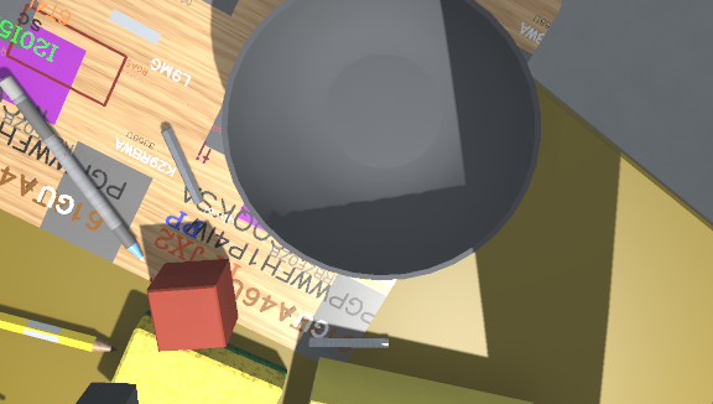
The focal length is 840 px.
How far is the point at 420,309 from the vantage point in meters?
0.510

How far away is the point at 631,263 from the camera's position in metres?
0.491

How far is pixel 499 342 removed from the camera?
0.514 metres

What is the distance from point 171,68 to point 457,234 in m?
0.181

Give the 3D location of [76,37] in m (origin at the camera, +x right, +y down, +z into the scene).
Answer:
(-0.152, -0.089, 0.466)

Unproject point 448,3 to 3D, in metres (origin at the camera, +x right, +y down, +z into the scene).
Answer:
(0.046, -0.098, 0.412)

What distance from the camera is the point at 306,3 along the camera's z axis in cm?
41.3

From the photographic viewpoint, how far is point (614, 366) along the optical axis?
1.690 ft

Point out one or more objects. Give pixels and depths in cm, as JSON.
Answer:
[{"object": "cube", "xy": [193, 305], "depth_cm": 47.3}, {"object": "pen", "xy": [69, 165], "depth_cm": 48.3}, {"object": "bowl", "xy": [381, 125], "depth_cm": 46.7}, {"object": "sponge", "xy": [202, 392], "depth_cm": 50.8}, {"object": "pencil", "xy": [26, 326], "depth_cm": 51.8}]

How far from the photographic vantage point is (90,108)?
479 mm

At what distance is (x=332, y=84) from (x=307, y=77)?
14 mm

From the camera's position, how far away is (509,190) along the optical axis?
1.431 ft

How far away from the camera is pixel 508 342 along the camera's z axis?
51.4cm
